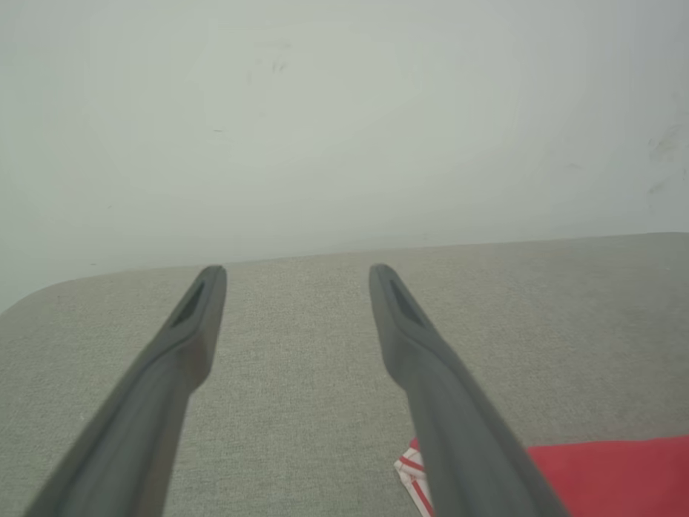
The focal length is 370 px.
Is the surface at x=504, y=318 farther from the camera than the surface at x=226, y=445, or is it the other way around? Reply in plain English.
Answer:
Looks like the surface at x=504, y=318.
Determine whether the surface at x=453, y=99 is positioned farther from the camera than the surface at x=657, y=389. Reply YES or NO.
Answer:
YES
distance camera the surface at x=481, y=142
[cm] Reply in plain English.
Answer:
It's 66.1 cm away.
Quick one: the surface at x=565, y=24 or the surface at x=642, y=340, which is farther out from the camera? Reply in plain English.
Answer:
The surface at x=565, y=24 is further.
